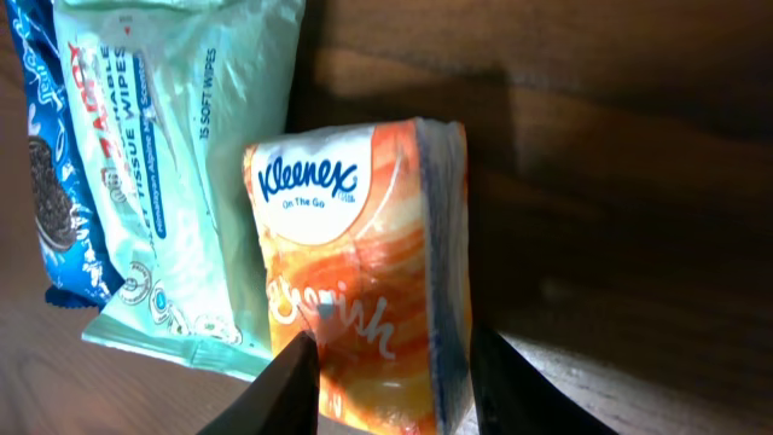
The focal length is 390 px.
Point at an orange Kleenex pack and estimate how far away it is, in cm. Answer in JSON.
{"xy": [358, 187], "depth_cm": 7.8}
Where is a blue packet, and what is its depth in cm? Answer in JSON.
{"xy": [87, 279], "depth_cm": 16.3}
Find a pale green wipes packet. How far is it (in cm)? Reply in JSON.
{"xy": [178, 65], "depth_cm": 9.4}
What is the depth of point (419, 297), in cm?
8.0
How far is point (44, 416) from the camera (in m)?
0.31
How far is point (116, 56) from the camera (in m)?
0.10
